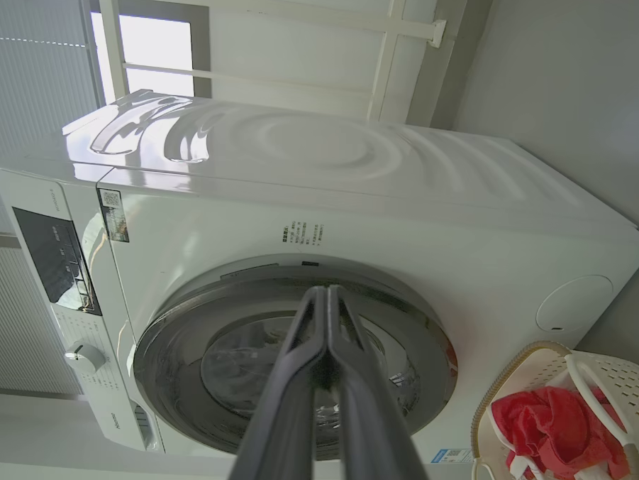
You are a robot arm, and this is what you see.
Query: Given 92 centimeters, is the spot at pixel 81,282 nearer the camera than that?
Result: yes
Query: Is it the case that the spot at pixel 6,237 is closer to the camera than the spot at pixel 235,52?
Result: no
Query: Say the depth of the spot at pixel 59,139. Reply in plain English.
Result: The spot at pixel 59,139 lies at roughly 42.4 centimeters from the camera.
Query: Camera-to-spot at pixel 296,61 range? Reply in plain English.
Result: The spot at pixel 296,61 sits 106.1 centimeters from the camera.
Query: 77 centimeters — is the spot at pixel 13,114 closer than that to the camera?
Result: no
